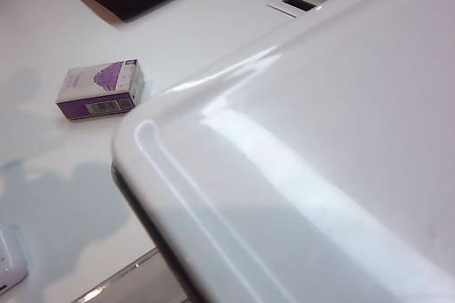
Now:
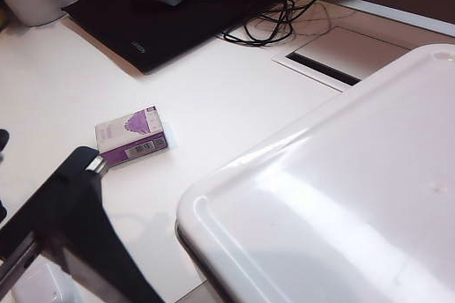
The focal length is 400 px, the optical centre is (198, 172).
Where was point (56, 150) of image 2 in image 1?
[22, 103]
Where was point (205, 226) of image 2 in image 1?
[148, 160]
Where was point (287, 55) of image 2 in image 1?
[285, 0]
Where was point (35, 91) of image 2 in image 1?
[4, 41]
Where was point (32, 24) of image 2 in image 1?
out of view
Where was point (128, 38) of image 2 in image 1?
out of view
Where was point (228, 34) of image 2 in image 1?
out of view
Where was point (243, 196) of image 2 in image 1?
[205, 120]
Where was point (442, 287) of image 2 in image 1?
out of view
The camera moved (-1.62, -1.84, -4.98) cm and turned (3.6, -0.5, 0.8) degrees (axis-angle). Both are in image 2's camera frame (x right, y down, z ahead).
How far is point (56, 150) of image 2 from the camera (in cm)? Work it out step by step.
In image 1: (22, 103)
Lens distortion: small
Corrected for the turn = (22, 103) rotated by (-3.6, 0.5, -0.8) degrees = (27, 131)
Shift in x = 27 - 56 = -29 px
Pixels from centre = 27 - 198 = -171 px
Depth = (focal length * move right - pixels from centre * move ahead) / shift = (400 * (-1.62) - (-171) * (-4.98)) / (-29) = (-648 - 851.58) / (-29) = -1499.58 / (-29) = 51.7 cm
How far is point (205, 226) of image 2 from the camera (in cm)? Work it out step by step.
In image 1: (148, 160)
Lens distortion: small
Corrected for the turn = (148, 160) rotated by (-3.6, 0.5, -0.8) degrees = (152, 186)
Shift in x = 152 - 205 = -53 px
Pixels from centre = 152 - 198 = -46 px
Depth = (focal length * move right - pixels from centre * move ahead) / shift = (400 * (-1.62) - (-46) * (-4.98)) / (-53) = (-648 - 229.08) / (-53) = -877.08 / (-53) = 16.5 cm
